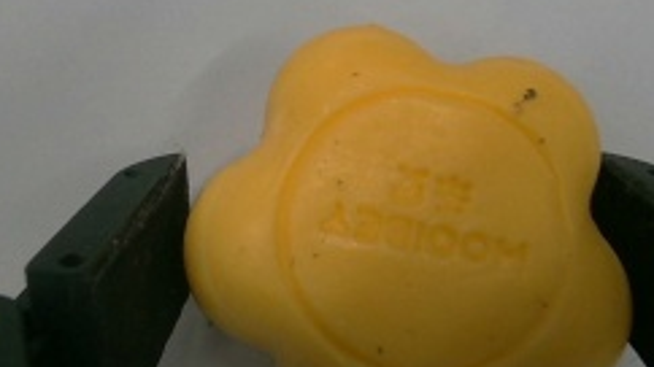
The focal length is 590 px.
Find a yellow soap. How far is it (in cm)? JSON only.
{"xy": [401, 257], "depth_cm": 6.5}
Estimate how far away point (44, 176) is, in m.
0.113
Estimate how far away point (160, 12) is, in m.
0.121
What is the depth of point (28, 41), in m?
0.119
